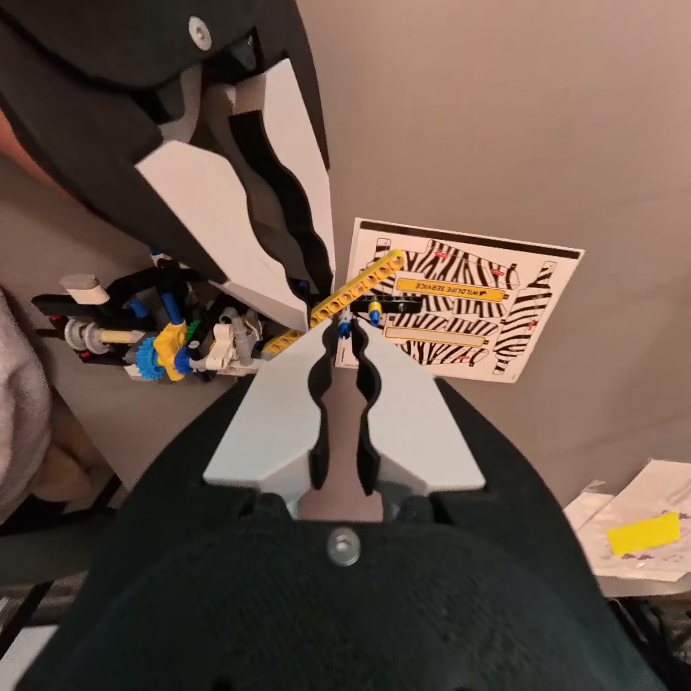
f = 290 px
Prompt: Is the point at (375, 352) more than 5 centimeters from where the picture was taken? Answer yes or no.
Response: yes

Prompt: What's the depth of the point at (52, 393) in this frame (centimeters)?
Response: around 23.8 centimeters

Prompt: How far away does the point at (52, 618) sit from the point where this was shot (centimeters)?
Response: around 201.9 centimeters

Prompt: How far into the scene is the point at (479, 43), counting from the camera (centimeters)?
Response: around 13.3 centimeters

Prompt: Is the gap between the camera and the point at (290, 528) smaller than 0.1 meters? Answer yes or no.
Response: yes

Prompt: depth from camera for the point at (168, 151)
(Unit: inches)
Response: around 3.1 inches

